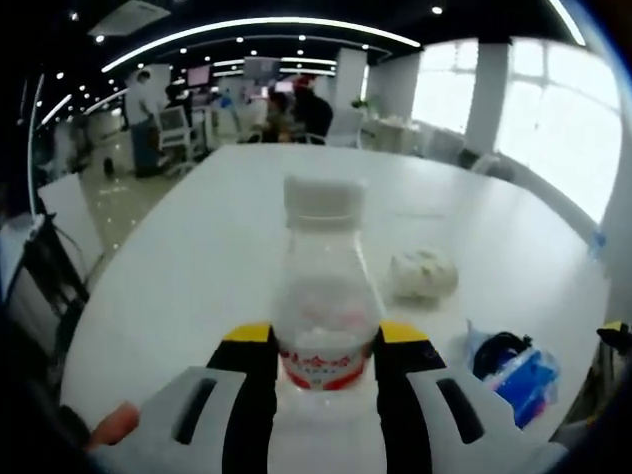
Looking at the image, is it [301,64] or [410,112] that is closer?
[410,112]

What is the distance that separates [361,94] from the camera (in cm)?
449.2

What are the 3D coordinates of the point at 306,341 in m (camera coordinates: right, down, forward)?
(-0.004, 0.046, 0.086)

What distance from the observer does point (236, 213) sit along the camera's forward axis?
1.332ft

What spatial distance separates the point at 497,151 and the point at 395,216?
2.732 meters

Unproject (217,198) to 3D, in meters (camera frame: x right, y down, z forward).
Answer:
(-0.230, -0.088, 0.452)

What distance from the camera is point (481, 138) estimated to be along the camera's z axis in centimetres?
201.8

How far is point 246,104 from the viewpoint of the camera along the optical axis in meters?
2.096

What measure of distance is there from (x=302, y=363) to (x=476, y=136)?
335.5 centimetres

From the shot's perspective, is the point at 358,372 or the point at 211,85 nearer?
the point at 358,372

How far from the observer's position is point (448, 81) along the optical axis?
2.368 metres

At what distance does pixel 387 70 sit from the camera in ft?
13.326

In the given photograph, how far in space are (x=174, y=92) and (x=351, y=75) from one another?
166.59 inches

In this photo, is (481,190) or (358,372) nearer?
(358,372)

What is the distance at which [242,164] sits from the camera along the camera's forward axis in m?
0.653

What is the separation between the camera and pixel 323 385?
91 millimetres

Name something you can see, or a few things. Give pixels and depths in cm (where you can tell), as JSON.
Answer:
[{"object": "white table", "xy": [225, 238], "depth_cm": 34.2}, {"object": "black cable", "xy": [498, 350]}, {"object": "water bottle", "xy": [321, 298]}, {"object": "blue packet", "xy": [522, 376]}, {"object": "crumpled white paper ball", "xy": [423, 274], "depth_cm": 23.6}]

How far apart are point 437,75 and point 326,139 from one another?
116.12 inches
